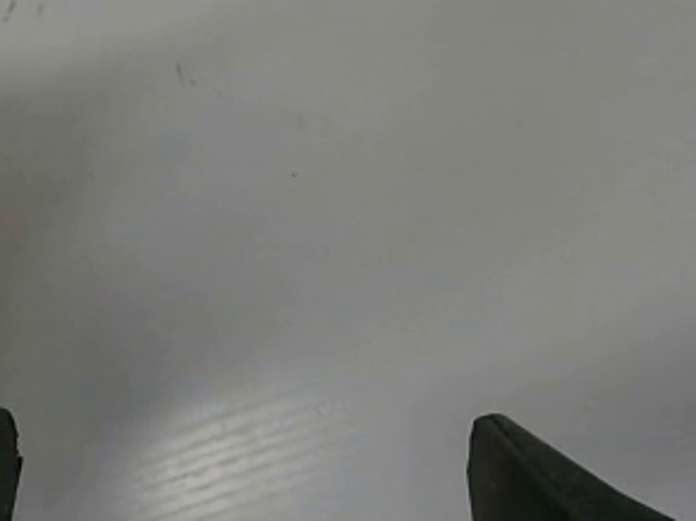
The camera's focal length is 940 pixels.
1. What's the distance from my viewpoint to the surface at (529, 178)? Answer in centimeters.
That's 36.0 cm.
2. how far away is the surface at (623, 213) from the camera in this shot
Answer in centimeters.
Depth: 35.4 cm.
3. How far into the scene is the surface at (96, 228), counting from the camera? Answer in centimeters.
I'd say 37.9 cm.
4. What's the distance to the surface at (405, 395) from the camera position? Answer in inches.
13.9 in, roughly.
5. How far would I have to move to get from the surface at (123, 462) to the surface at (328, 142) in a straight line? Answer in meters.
Best guess: 0.150 m.
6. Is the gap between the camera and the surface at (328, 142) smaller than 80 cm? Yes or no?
Yes
